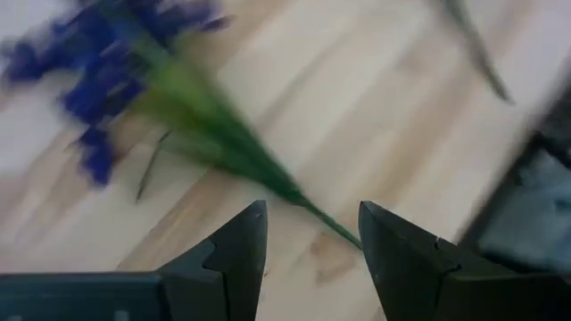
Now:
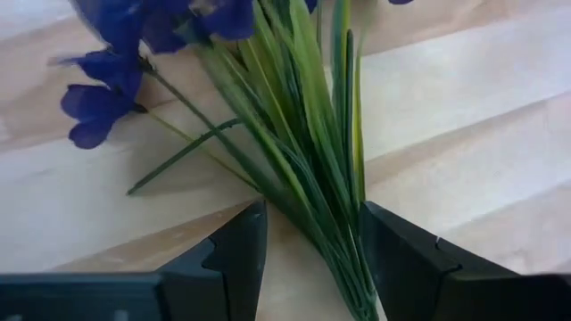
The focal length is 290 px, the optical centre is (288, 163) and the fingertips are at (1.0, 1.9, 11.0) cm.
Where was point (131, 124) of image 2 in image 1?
[120, 165]
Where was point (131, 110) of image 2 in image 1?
[116, 157]
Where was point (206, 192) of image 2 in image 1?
[182, 179]
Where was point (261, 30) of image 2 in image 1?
[154, 85]
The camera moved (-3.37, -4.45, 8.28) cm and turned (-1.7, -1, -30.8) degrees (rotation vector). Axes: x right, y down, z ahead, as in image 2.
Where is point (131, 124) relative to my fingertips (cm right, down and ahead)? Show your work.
Same point in image 1: (120, 165)
Lens distortion: small
Without the rotation = (120, 165) rotated by (1.7, 1, 30.8) degrees = (150, 72)
Parallax in y = 72 - 124 = -52 px
Pixels from centre = 72 - 163 = -91 px
Depth = (focal length × move down - pixels from centre × move ahead) / parallax = (290 × (-4.45) - (-91) × 8.28) / (-52) = (-1290.5 - (-753.48)) / (-52) = -537.02 / (-52) = 10.3 cm
Right of the camera = (x - centre x) × depth / focal length = (131 - 288) × 10.3 / 290 = -5.6 cm
Down from the camera = (y - centre y) × depth / focal length = (124 - 163) × 10.3 / 290 = -1.4 cm
From the fingertips = (right, down, depth) - fingertips = (-5.6, -1.4, 10.3) - (1.0, 1.9, 11.0) = (-6.6, -3.3, -0.7) cm
Would closing now pinch that exact spot? no
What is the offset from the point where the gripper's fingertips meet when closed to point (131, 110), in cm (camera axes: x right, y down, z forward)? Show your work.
Same point in image 1: (116, 157)
Lens distortion: small
Without the rotation = (116, 157) rotated by (1.7, 1, 30.8) degrees = (151, 63)
Parallax in y = 63 - 110 = -47 px
Pixels from centre = 63 - 163 = -100 px
Depth = (focal length × move down - pixels from centre × move ahead) / parallax = (290 × (-4.45) - (-100) × 8.28) / (-47) = (-1290.5 - (-828)) / (-47) = -462.5 / (-47) = 9.8 cm
Right of the camera = (x - centre x) × depth / focal length = (131 - 288) × 9.8 / 290 = -5.3 cm
Down from the camera = (y - centre y) × depth / focal length = (110 - 163) × 9.8 / 290 = -1.8 cm
From the fingertips = (right, down, depth) - fingertips = (-5.3, -1.8, 9.8) - (1.0, 1.9, 11.0) = (-6.3, -3.7, -1.2) cm
Would closing now pinch that exact spot? no
